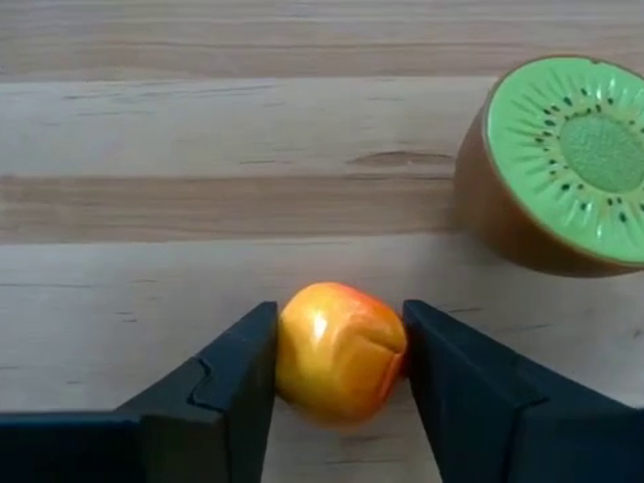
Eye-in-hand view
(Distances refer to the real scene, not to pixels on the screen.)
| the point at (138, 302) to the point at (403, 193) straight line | 7 cm |
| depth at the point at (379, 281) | 11 cm |
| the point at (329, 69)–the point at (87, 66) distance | 7 cm |
